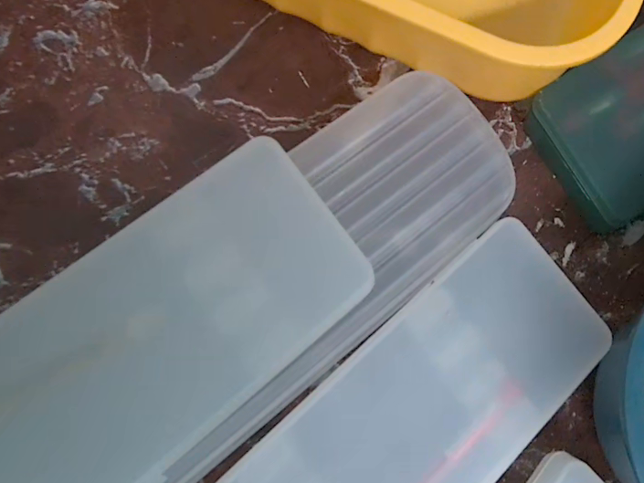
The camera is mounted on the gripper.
Give me the direct distance from the surface at [505, 308] to the surface at [509, 226]. Answer in cm. Digits only.

3.2

Which object lies further away from the lens, the surface at [157, 50] or the surface at [79, 456]?

surface at [157, 50]

How far would I have to move to get from the surface at [157, 50] to the surface at [157, 362] in a straight line, in cm? Digits only.

13.6

